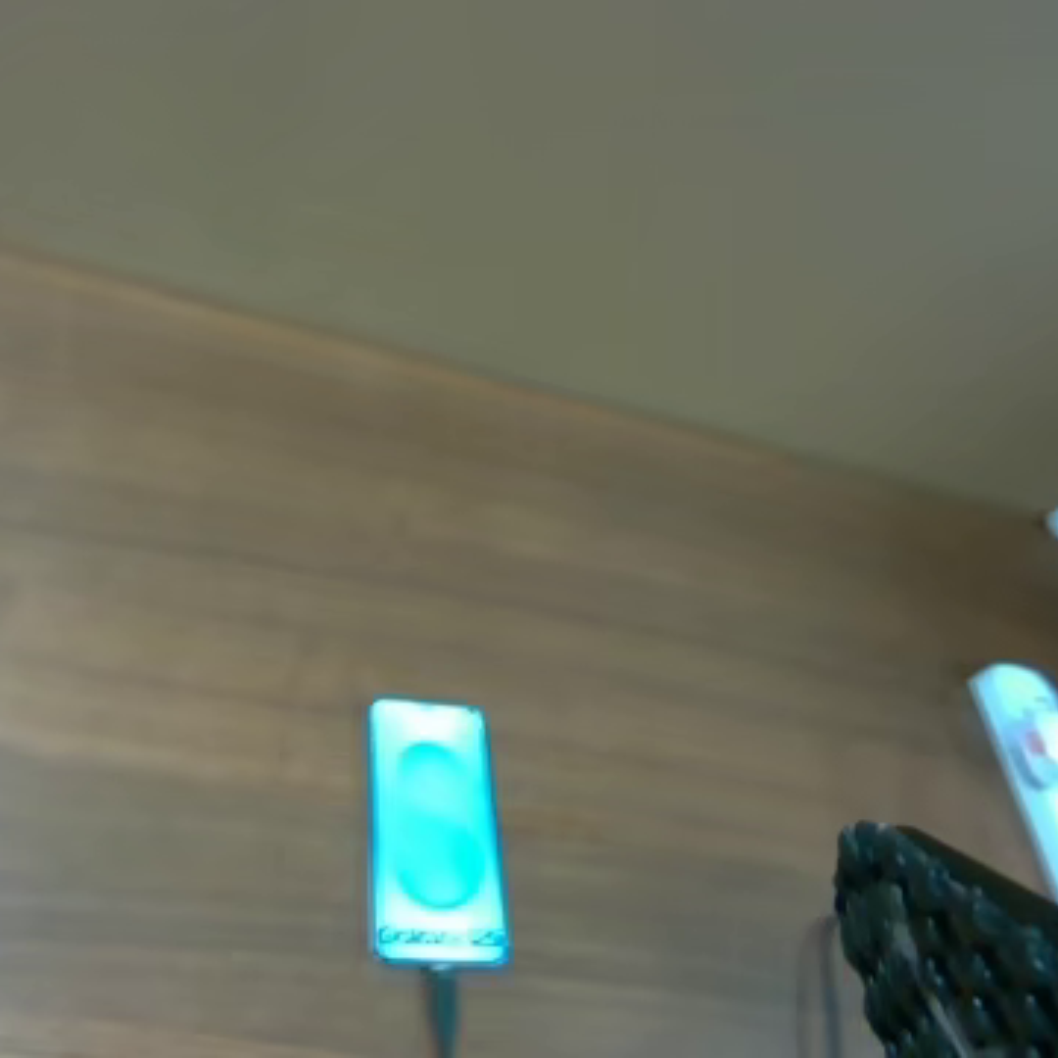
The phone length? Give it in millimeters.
approx. 144 millimetres
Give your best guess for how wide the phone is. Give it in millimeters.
approx. 71 millimetres
